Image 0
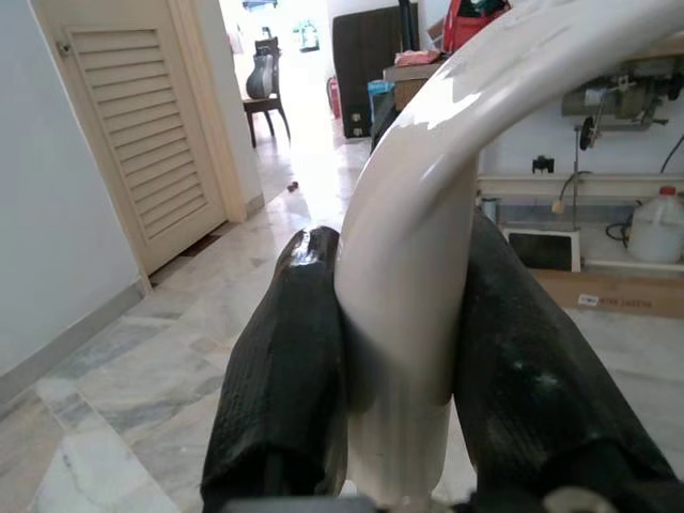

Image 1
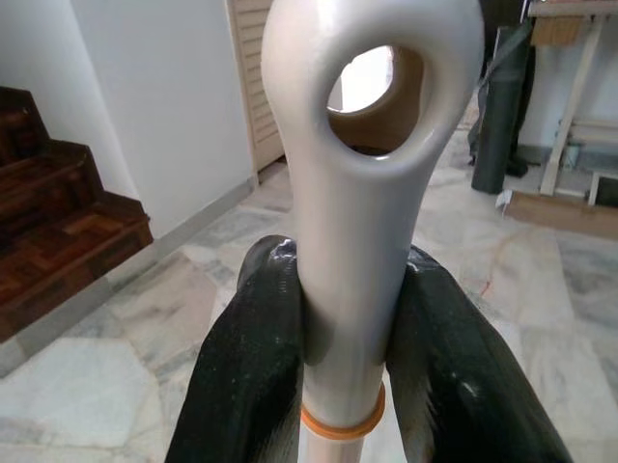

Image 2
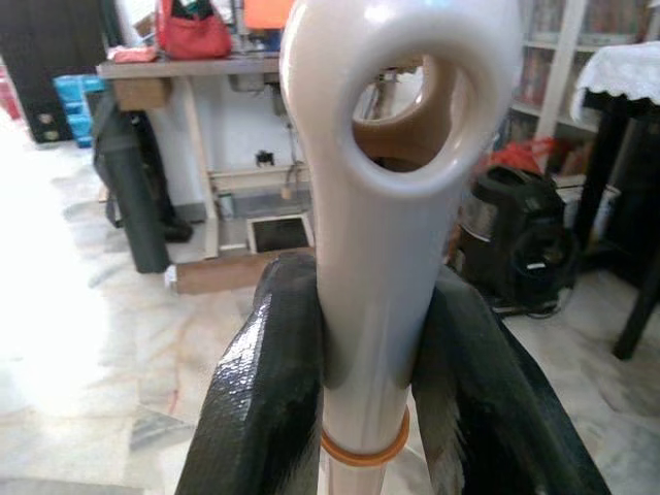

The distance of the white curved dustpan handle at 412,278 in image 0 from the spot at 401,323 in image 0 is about 0.8cm.
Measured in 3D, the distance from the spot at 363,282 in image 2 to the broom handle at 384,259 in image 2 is 0.5cm.
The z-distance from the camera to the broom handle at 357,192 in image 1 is 5.9cm.
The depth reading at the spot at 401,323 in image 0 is 6.3cm.
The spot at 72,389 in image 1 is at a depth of 95.9cm.
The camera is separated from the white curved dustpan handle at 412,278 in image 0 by 6.0cm.
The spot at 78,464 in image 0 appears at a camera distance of 100.3cm.
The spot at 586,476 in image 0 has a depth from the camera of 6.8cm.
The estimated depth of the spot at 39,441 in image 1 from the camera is 86.2cm.
